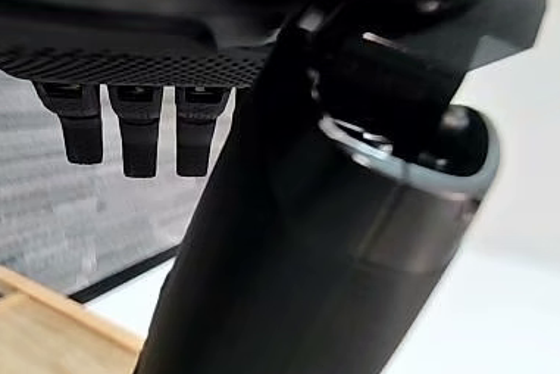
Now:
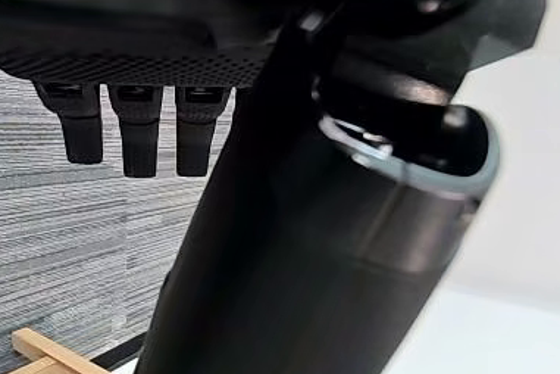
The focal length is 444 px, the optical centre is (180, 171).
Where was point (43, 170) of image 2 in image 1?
[11, 114]
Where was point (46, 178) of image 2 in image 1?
[14, 123]
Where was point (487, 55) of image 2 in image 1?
on the gripper
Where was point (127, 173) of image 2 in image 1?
on the gripper
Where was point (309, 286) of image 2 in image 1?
on the gripper
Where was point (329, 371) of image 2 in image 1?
on the gripper
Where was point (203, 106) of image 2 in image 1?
on the gripper
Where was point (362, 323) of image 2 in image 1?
on the gripper
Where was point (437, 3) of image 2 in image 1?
on the gripper
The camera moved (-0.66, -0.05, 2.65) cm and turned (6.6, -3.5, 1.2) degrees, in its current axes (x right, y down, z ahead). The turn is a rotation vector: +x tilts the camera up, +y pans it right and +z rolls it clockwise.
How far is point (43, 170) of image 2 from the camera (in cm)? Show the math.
In image 1: (11, 114)
Lens distortion: small
Without the rotation = (11, 114) rotated by (-6.6, 3.5, -1.2) degrees = (42, 169)
Disparity in x = 42 − 43 = -1 px, too small to triangulate
Depth by eye ≈ 71.0 cm
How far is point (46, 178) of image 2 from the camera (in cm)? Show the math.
In image 1: (14, 123)
Lens distortion: small
Without the rotation = (14, 123) rotated by (-6.6, 3.5, -1.2) degrees = (45, 178)
Disparity in x = 45 − 46 = -1 px, too small to triangulate
Depth by eye ≈ 71.5 cm
